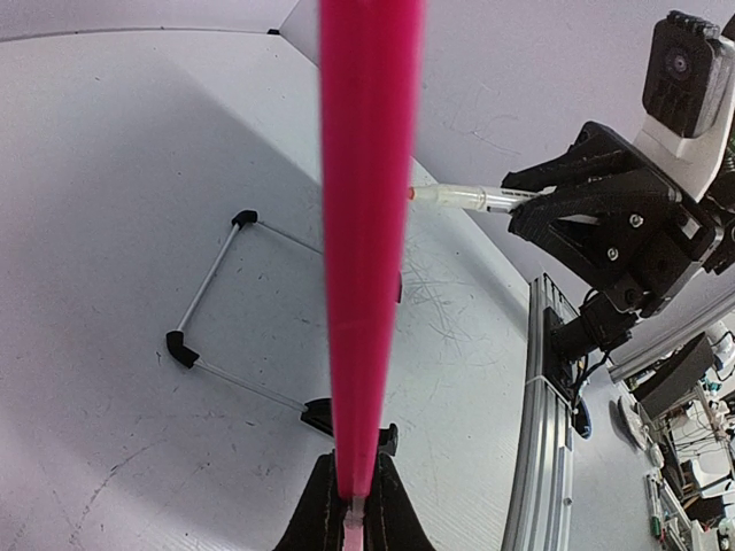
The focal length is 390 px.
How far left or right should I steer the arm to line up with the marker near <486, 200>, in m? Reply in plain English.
My estimate is 0.050 m right.

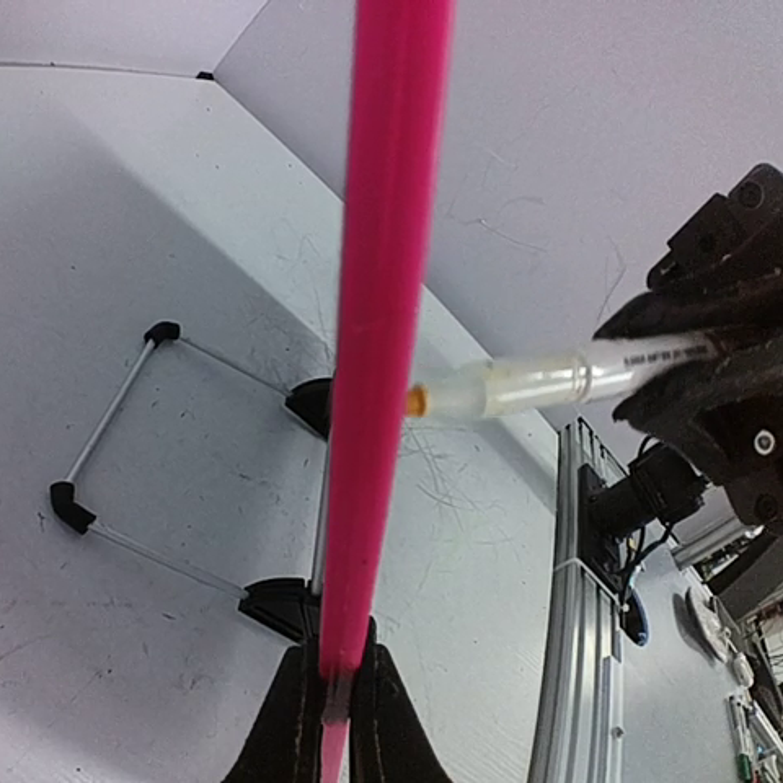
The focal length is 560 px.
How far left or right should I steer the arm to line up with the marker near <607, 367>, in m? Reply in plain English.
My estimate is 0.042 m right.

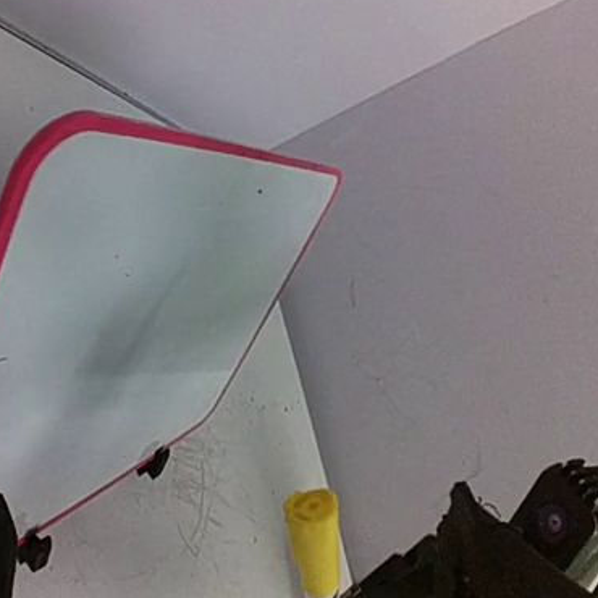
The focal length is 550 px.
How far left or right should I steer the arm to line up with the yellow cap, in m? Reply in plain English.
My estimate is 0.019 m right.

